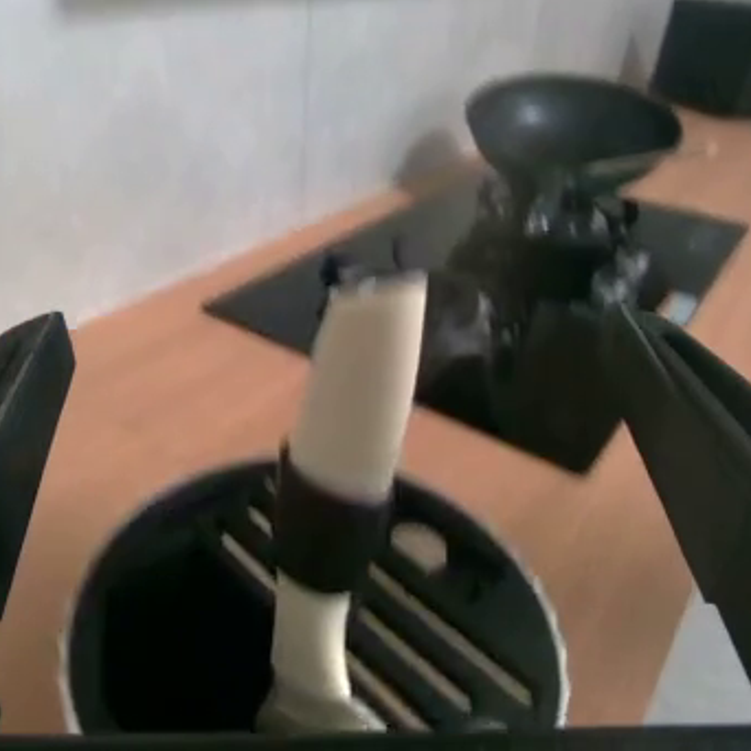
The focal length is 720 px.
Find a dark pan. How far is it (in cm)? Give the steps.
Location: (574, 119)
Edge pixels: (466, 125), (679, 125)
Span in the image = 679 - 466 = 213 px
Real span ~ 27.0 cm
Depth = focal length * real span / span in the image = 720 * 27.0 / 213 = 91.3 cm
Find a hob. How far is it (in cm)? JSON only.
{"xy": [697, 247], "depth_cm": 89.6}
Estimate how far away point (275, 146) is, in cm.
82.7
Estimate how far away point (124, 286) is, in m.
0.737
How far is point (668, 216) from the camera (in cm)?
97.4
